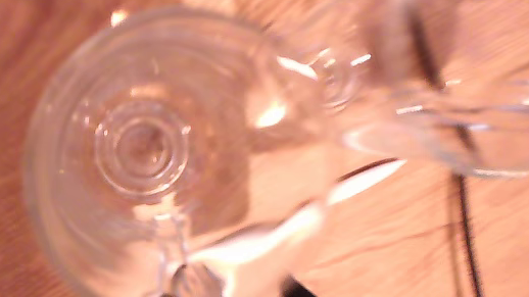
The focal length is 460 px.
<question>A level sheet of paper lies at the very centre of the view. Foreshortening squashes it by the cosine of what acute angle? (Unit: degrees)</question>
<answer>21</answer>
